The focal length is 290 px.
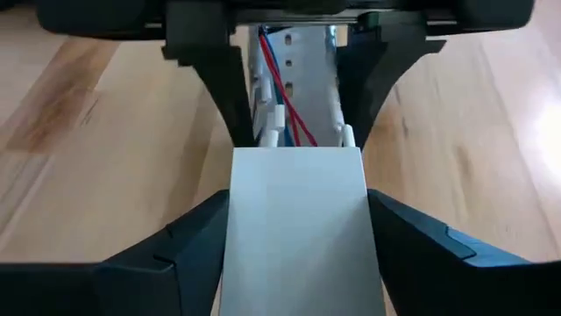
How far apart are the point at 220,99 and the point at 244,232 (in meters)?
0.062

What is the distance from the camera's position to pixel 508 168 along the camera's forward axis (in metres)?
0.144

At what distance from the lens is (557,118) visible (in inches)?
6.16

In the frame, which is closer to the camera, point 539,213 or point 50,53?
point 539,213

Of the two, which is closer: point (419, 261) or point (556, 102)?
point (419, 261)

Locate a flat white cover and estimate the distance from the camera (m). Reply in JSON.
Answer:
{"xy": [298, 237], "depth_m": 0.093}

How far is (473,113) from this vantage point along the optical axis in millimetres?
160

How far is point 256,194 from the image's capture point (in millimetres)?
100

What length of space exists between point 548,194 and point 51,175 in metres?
0.252

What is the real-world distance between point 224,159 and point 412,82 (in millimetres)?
122

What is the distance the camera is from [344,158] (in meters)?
0.107

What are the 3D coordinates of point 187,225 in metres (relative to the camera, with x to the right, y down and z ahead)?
(-0.023, 0.017, 0.074)

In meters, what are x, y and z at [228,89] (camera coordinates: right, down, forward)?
(-0.022, -0.030, 0.125)

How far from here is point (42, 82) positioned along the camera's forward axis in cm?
18.1

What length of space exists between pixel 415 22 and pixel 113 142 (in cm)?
16.4

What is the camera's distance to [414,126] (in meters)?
0.157

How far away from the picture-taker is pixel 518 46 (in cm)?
18.4
